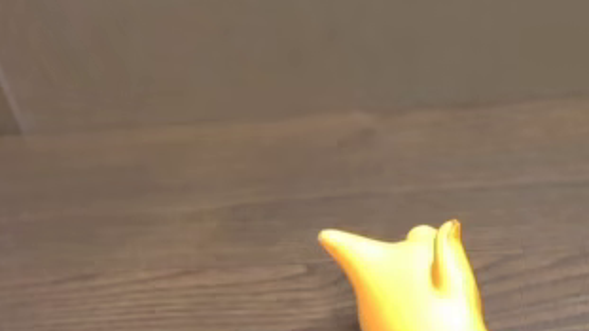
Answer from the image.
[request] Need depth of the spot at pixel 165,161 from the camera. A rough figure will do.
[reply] approximately 23 in
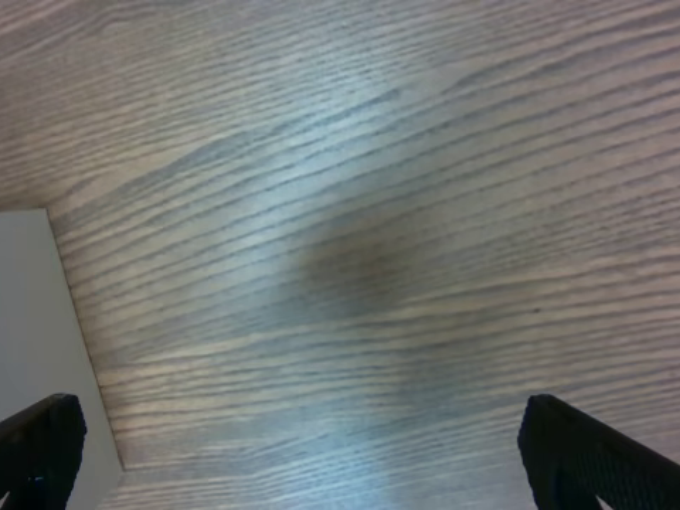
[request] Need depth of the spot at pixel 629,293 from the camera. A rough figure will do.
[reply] approximately 11 in
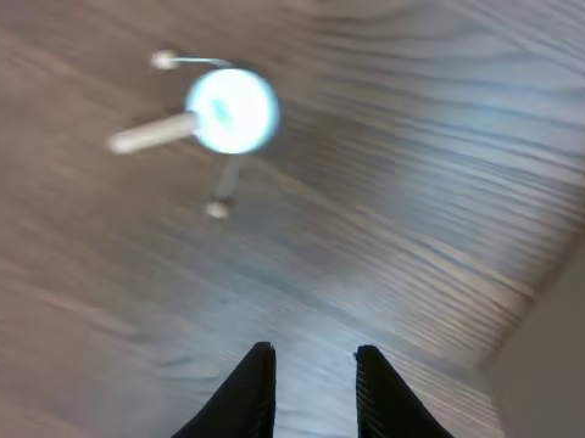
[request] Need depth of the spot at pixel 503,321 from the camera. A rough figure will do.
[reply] approximately 10 in
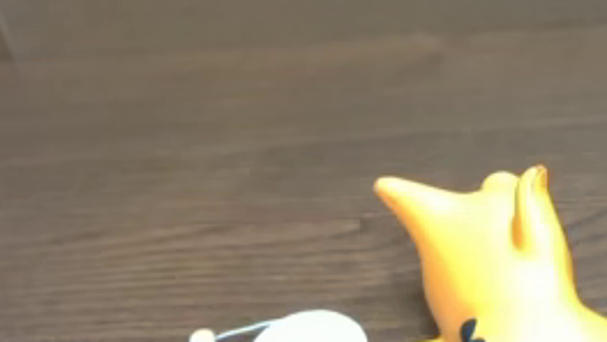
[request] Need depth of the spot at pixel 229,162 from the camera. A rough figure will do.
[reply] approximately 19 in
